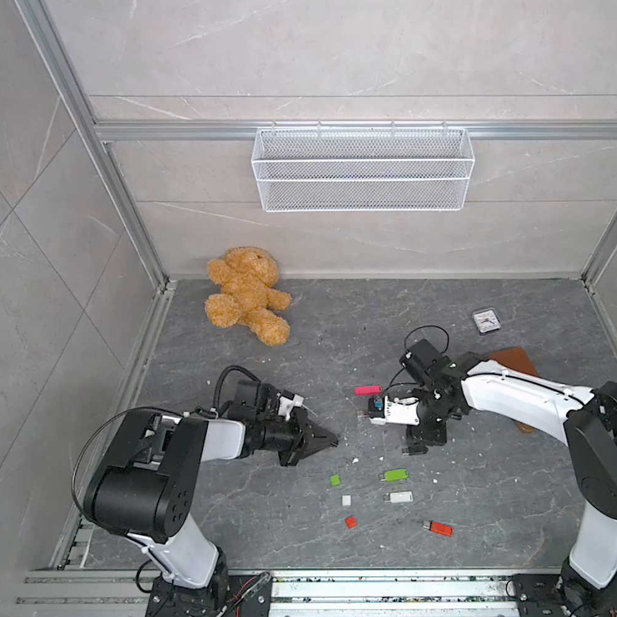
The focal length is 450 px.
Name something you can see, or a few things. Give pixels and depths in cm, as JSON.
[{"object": "brown teddy bear", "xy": [247, 276], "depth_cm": 111.3}, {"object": "white wire mesh basket", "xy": [286, 177], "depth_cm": 95.4}, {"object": "small square pink-white packet", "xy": [487, 320], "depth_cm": 111.2}, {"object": "red usb drive", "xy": [441, 529], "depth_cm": 82.1}]
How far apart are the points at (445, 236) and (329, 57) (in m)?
0.512
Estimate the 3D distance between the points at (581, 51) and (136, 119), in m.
0.878
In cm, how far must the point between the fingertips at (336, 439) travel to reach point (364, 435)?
7.1
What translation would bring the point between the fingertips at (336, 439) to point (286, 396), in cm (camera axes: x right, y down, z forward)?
-10.2, -8.2, 2.2
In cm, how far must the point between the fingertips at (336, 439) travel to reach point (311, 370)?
20.2
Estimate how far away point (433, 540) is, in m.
0.813
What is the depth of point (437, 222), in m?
1.128
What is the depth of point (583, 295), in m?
1.204
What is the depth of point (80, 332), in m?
0.909
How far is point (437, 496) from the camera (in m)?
0.863
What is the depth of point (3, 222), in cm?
72.1
